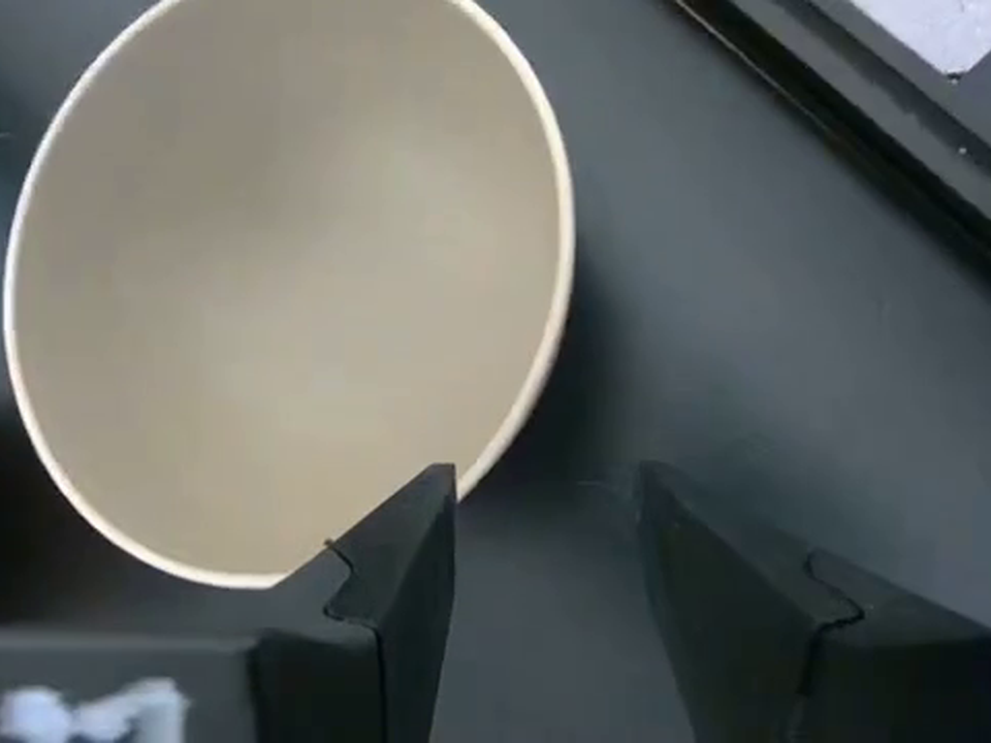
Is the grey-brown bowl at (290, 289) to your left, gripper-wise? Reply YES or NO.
YES
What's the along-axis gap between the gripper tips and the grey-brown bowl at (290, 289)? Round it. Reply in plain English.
Only counting the approach direction, the grey-brown bowl at (290, 289) is forward of the fingertip plane by 12 centimetres.
